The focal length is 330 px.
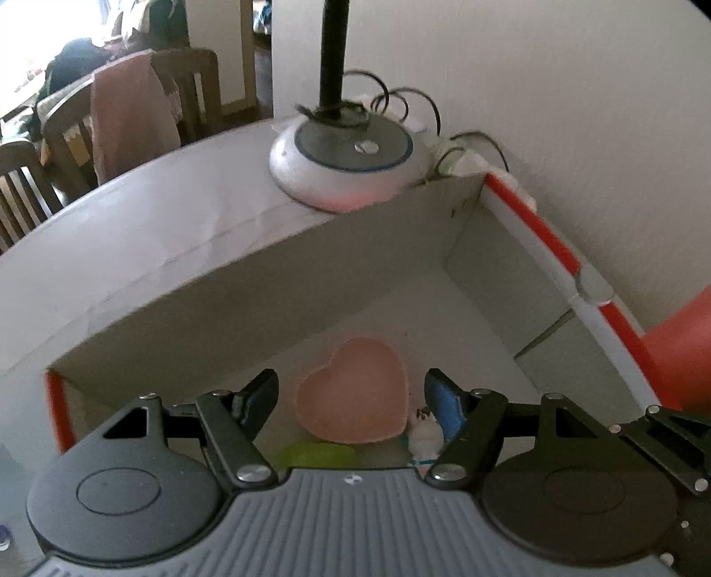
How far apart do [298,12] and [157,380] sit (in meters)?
0.76

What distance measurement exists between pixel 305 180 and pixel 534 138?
28.8 centimetres

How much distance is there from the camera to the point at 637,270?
29.3 centimetres

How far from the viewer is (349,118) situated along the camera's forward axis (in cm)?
32.2

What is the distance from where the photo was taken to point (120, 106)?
0.50m

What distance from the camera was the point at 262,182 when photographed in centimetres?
30.9

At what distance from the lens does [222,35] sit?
1223mm

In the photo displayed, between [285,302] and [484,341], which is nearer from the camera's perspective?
[285,302]

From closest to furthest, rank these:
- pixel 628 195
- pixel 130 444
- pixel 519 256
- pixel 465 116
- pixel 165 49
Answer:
pixel 130 444
pixel 519 256
pixel 628 195
pixel 465 116
pixel 165 49

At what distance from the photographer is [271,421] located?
192 mm

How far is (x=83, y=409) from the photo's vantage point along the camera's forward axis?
11.1 cm

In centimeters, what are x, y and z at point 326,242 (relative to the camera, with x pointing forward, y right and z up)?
(15.6, -1.2, 2.5)

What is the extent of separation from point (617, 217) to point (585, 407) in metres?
0.26

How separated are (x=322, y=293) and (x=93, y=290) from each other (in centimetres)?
21.4

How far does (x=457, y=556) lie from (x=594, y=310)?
16.6 cm

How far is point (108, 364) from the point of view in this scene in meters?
0.12

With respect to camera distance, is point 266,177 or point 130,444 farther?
point 266,177

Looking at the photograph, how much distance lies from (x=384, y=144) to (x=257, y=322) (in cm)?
22.9

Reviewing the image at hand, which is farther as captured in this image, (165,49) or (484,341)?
(165,49)

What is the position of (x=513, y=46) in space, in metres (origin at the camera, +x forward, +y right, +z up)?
(0.279, 0.193, 0.298)

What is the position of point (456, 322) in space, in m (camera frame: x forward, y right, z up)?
(0.241, 0.078, -0.020)

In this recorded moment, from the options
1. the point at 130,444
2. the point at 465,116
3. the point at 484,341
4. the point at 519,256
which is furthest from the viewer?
the point at 465,116

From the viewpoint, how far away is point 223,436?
74 mm
